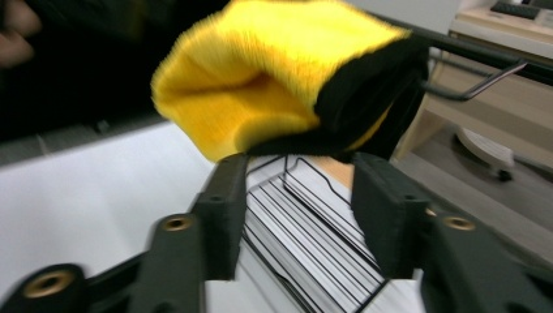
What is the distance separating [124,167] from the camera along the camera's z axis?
0.445m

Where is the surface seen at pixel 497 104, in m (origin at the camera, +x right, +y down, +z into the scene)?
(0.886, -0.205, 1.124)

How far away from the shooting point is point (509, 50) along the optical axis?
1.002 metres

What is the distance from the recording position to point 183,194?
414mm

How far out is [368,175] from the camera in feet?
0.288

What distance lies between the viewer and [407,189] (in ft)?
0.255

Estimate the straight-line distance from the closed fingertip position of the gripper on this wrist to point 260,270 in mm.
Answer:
259

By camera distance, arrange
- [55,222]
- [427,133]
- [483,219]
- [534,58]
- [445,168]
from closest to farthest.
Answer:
[55,222], [534,58], [483,219], [445,168], [427,133]

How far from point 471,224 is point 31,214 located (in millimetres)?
468

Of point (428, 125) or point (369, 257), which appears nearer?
point (369, 257)

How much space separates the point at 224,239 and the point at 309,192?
1.246 ft

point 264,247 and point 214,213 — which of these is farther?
point 264,247

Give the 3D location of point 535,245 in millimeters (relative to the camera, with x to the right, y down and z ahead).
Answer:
(1080, 373, 1174)

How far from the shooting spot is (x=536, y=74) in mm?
745

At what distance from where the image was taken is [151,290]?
0.158ft

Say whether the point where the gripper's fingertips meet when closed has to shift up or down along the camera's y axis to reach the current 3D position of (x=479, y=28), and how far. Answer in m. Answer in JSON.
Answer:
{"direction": "up", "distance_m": 0.479}

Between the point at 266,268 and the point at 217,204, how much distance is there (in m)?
0.296

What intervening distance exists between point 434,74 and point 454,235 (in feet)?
4.686

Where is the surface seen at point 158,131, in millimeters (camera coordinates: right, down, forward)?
(-219, -47, 526)

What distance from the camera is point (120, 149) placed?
47.7cm

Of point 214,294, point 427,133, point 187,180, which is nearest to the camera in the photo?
point 214,294

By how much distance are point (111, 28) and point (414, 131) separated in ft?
4.977

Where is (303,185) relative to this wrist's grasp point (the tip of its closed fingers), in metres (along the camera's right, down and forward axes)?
(0.035, 0.041, 0.342)

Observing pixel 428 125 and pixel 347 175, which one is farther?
pixel 428 125

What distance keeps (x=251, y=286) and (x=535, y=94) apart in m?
1.260

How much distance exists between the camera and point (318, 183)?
46.2 cm

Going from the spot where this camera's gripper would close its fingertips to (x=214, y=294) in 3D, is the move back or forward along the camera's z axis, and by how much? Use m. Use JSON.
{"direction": "forward", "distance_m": 0.196}
